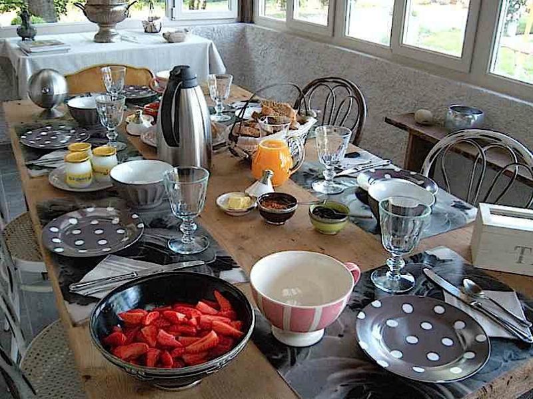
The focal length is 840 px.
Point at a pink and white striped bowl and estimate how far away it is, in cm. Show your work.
Position in the image: (302, 293)
Edge pixels: (255, 302), (358, 280)
Span in the image = √((358 − 255)² + (302 − 280)²) = 105 px
Actual span ≈ 16.5 cm
Depth = focal length × actual span ÷ span in the image = 840 × 16.5 ÷ 105 = 132.0 cm
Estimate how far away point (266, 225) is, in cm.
164.6
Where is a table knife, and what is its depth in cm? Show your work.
Position in the image: (134, 275)
Edge pixels: (68, 288), (204, 262)
Span in the image = √((204 − 68)² + (288 − 262)²) = 138 px
Actual span ≈ 23.4 cm
Depth = focal length × actual span ÷ span in the image = 840 × 23.4 ÷ 138 = 142.4 cm
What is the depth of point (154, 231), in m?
1.60
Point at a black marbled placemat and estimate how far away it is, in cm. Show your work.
Position in the image: (137, 251)
Edge pixels: (41, 225), (233, 259)
Span in the image = √((233 − 41)² + (259 − 225)²) = 195 px
Actual span ≈ 35.2 cm
Depth = focal length × actual span ÷ span in the image = 840 × 35.2 ÷ 195 = 151.6 cm
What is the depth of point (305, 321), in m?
1.23
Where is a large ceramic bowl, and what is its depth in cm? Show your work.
Position in the image: (164, 297)
Edge pixels: (89, 322), (253, 317)
Span in the image = √((253 − 89)² + (322 − 317)²) = 164 px
Actual span ≈ 24.9 cm
Depth = focal length × actual span ÷ span in the image = 840 × 24.9 ÷ 164 = 127.5 cm
